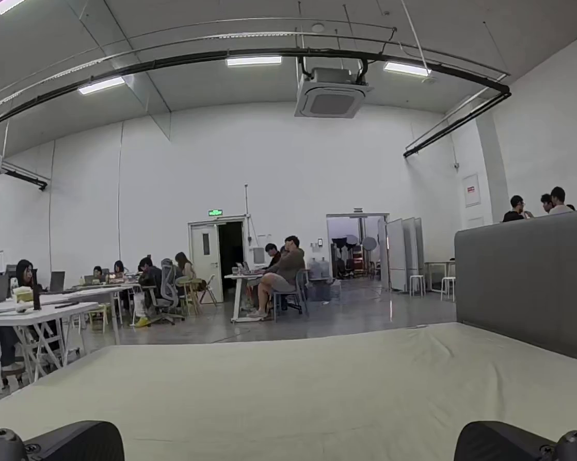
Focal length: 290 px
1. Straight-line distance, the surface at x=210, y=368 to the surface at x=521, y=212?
approx 4.52 meters
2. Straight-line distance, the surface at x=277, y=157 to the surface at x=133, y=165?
approx 3.88 meters
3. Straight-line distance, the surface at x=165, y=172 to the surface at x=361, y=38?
approx 5.67 meters
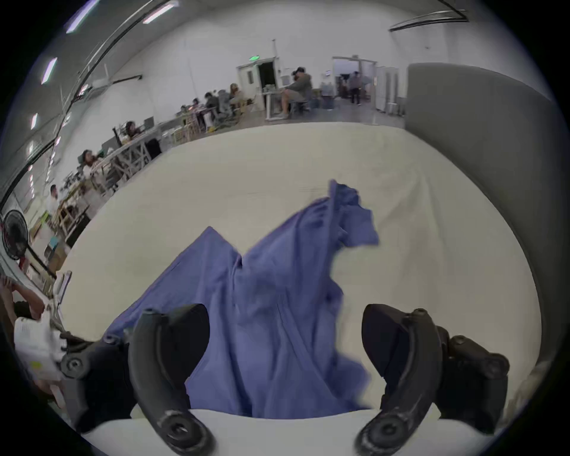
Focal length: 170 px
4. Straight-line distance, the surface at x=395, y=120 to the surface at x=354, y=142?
approx 5.10 meters
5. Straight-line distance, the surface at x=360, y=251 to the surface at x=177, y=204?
approx 0.51 meters
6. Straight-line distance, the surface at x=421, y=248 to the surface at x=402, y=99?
approx 7.03 meters
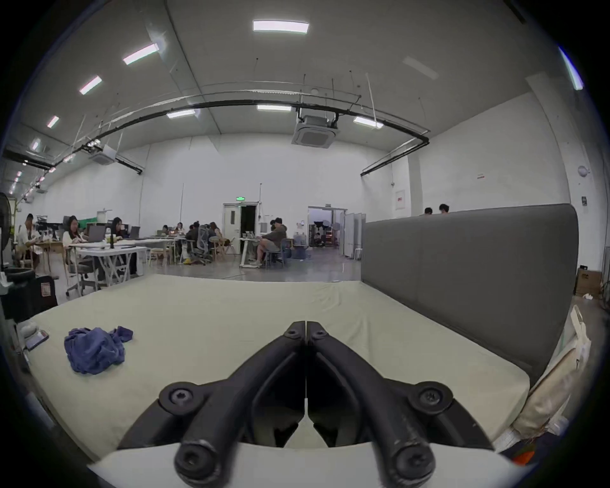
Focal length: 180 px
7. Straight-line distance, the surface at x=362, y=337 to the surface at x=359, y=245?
approx 6.40 meters
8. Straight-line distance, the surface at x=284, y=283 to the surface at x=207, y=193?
approx 6.91 meters
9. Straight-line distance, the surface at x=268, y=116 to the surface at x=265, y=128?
approx 0.85 meters
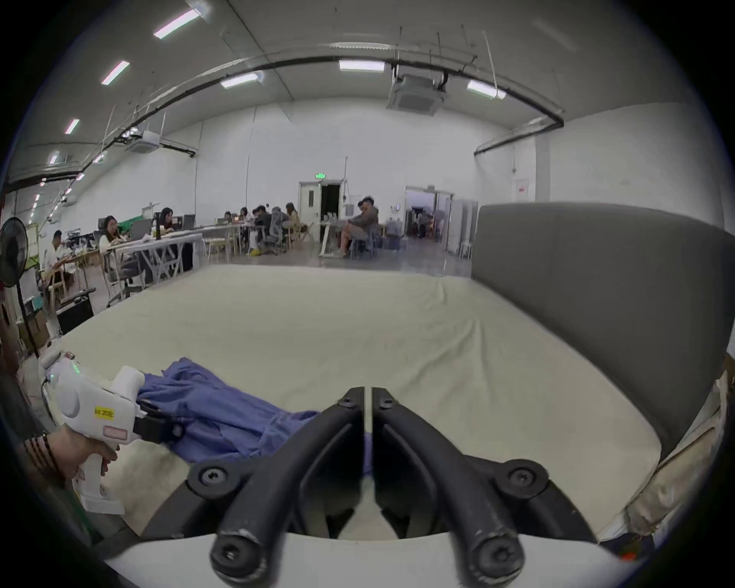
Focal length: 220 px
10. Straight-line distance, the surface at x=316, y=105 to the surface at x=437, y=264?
approx 6.63 meters
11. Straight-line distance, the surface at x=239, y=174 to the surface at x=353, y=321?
approx 8.16 meters
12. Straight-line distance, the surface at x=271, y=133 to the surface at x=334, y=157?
approx 2.49 meters
